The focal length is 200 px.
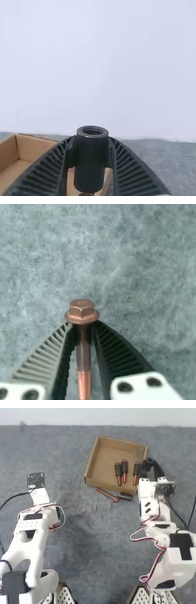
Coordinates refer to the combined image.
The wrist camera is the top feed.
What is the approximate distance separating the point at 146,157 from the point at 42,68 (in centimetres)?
22.6

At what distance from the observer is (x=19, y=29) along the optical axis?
32.7cm

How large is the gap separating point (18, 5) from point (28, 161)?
0.24m

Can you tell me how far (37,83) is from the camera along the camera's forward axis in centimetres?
35.2

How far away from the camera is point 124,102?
36.0cm

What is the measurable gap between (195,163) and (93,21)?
0.28 m

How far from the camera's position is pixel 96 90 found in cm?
35.4

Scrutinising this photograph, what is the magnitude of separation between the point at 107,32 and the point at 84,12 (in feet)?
0.15

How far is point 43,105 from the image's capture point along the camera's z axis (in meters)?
0.36

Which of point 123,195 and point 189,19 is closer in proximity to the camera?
point 123,195

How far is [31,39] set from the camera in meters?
0.33

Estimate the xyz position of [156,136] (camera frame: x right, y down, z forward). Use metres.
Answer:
(0.112, 0.073, 0.378)

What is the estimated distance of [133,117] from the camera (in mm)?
368

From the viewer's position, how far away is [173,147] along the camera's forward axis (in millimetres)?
351

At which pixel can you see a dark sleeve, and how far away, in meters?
[91,158], 0.111 meters

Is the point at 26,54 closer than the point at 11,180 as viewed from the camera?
No

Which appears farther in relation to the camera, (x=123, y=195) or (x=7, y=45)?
(x=7, y=45)

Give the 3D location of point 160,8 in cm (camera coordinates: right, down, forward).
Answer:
(9.6, -13.7, 30.6)
